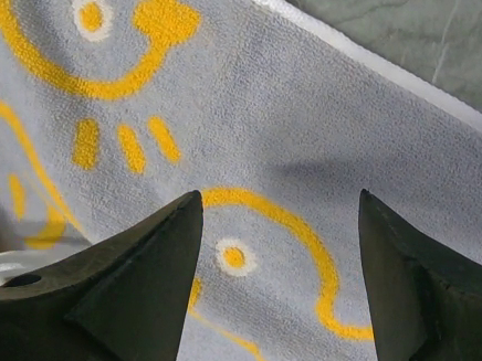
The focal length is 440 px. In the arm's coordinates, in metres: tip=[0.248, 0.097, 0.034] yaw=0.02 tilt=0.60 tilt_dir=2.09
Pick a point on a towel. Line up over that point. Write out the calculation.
Towel: pixel (116, 74)
Going straight down, the gripper lands at: (300, 176)
Error right in the image: about -0.079 m
Error up in the image: about 0.037 m
Image right, in the arm's axes = (cos(yaw), sin(yaw)) = (cos(0.02), sin(0.02)) = (1.000, 0.020)
Image up, in the arm's axes = (-sin(yaw), cos(yaw)) = (-0.020, 1.000)
Move = error right * image right + error up * image up = -0.079 * (1.000, 0.020) + 0.037 * (-0.020, 1.000) = (-0.080, 0.035) m
Target = tip + move = (0.248, 0.097) + (-0.080, 0.035) = (0.168, 0.132) m
Distance to move = sqrt((-0.080)^2 + 0.035^2) = 0.087 m
Lined up before moving (within 0.02 m)? 0.087 >= 0.02, so no
